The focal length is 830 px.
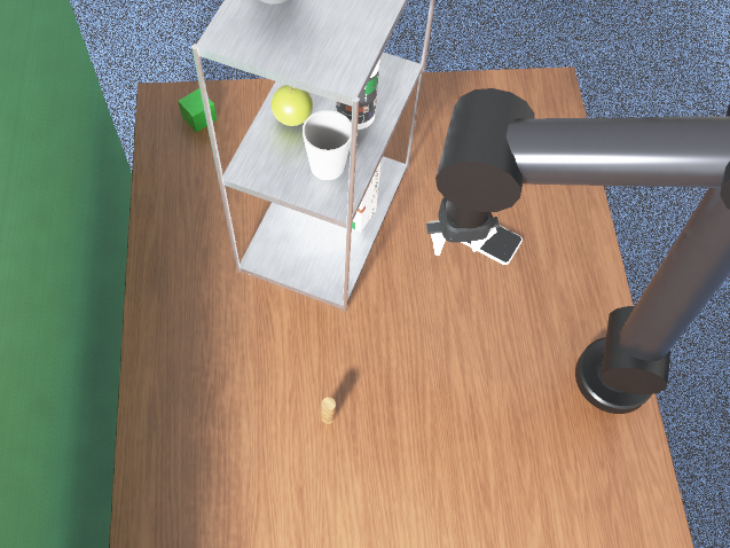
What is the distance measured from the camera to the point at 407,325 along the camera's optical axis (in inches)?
59.85

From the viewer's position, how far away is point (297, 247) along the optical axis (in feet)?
5.142

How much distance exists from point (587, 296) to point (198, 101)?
2.792 ft

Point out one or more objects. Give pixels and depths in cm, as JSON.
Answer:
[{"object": "block", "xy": [195, 110], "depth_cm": 165.9}, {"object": "cup", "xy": [327, 137], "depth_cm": 128.1}]

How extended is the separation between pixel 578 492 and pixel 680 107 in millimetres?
1673

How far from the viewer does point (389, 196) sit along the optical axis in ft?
5.341

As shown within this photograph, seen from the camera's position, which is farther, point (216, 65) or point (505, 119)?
point (216, 65)

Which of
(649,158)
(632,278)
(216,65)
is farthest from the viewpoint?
(216,65)

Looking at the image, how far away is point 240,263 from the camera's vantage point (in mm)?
1546

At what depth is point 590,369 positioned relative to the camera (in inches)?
57.41

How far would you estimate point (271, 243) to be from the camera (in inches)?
61.74

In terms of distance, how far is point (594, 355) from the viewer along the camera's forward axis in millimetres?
1471

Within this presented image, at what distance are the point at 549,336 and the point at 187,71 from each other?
1.627m

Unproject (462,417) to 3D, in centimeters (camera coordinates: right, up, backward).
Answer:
(16.8, -24.9, -144.4)

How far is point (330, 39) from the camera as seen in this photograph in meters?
1.039

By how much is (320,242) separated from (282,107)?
0.351 m

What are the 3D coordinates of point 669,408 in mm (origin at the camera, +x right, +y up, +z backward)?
(794, -351, -2194)

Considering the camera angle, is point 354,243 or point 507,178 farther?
point 354,243
